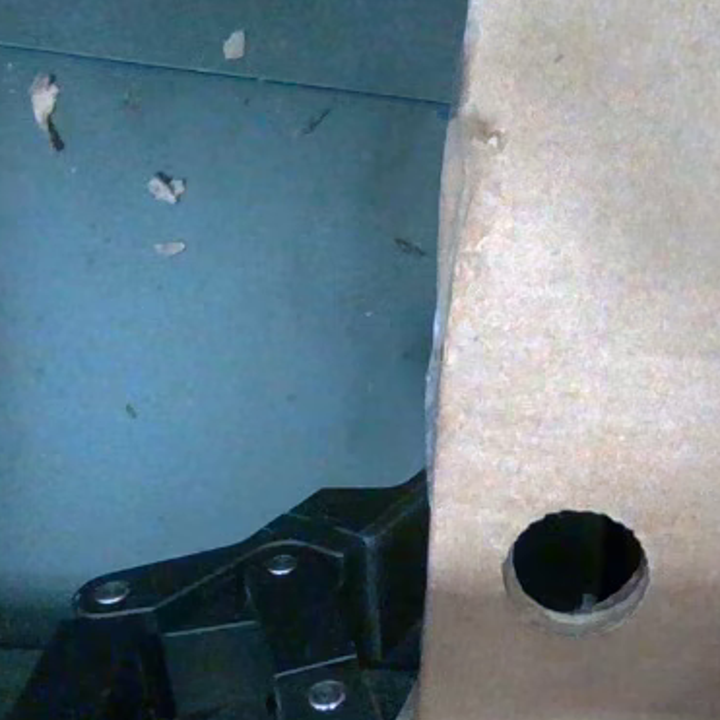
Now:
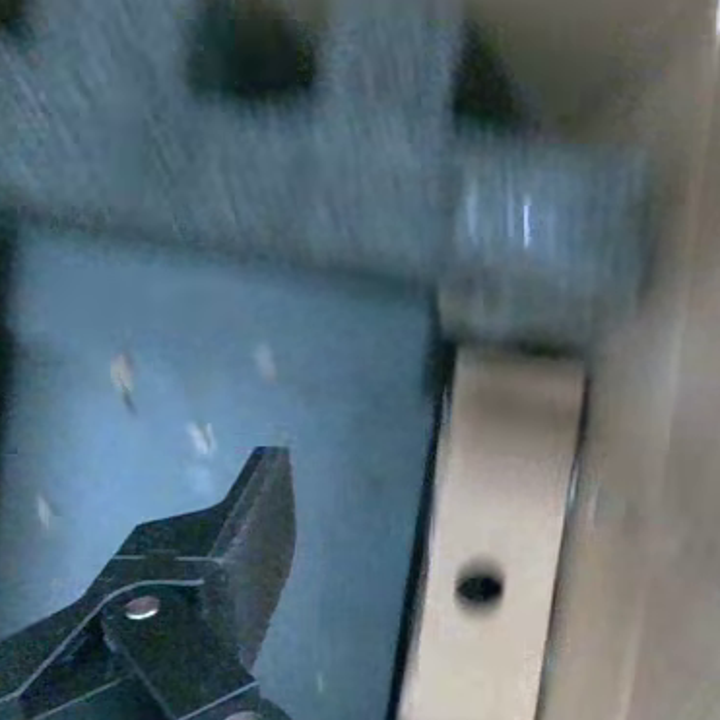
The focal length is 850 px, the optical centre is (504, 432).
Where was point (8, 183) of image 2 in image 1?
out of view
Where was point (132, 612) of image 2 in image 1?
on the gripper
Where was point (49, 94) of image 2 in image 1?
out of view
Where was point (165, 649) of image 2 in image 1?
on the gripper
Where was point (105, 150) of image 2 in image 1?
out of view
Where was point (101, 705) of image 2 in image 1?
on the gripper
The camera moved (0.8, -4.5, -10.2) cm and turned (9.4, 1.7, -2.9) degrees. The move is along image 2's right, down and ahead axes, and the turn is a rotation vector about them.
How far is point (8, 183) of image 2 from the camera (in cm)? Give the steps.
Match in image 1: out of view, so can't triangulate
Depth by eye ≈ 24.4 cm
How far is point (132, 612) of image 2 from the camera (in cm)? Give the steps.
Match in image 1: it moves with the camera, so can't triangulate
Depth by eye ≈ 10.2 cm
